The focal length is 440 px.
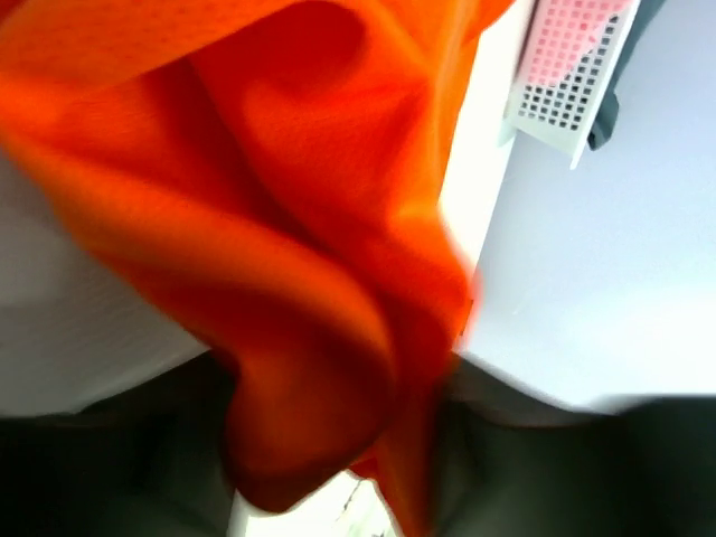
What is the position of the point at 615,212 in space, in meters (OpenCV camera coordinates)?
(0.472, -0.115, 0.781)

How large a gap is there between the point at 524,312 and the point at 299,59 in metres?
0.937

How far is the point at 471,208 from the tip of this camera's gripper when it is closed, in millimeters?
487

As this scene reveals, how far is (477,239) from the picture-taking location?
0.753 meters

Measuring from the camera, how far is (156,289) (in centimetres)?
8.9

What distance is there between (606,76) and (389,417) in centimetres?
53.7

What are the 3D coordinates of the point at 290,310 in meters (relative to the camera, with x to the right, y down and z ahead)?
(-0.013, 0.007, 0.087)

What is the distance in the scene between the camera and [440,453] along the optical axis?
0.274 feet

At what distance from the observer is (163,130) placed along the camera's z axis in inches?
3.29

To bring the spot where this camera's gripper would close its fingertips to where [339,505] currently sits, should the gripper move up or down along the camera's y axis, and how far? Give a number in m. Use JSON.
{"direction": "down", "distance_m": 0.230}

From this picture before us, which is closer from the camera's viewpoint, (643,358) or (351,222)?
(351,222)

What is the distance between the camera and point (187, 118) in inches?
3.37

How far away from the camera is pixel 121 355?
0.125 metres

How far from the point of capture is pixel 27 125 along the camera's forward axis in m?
0.072

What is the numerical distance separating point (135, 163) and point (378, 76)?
0.049 m

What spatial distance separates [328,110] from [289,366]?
5.3 centimetres

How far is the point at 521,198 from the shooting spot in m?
0.844

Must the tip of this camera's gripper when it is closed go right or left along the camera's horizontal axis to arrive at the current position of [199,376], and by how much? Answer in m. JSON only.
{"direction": "left", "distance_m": 0.027}

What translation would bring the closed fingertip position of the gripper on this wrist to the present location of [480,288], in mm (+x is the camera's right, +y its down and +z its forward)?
(282, 10, 804)

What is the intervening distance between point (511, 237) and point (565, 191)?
0.432 ft

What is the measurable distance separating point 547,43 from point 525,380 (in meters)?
0.720

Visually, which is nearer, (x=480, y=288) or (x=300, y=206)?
(x=300, y=206)

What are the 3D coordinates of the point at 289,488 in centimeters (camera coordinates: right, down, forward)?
(-1.4, 4.6, 9.5)

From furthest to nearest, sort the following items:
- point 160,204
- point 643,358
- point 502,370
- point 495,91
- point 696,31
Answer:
point 502,370
point 643,358
point 696,31
point 495,91
point 160,204

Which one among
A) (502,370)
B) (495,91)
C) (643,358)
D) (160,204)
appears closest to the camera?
(160,204)

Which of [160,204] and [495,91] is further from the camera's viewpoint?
[495,91]

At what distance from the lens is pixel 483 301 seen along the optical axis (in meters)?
0.962
